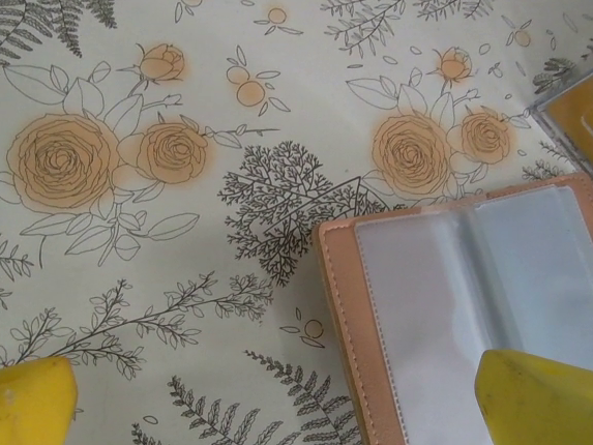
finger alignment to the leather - 0.03 meters right / 0.04 meters down
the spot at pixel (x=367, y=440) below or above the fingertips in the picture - below
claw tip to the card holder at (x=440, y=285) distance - 0.09 meters
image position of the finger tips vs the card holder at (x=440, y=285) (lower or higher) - lower
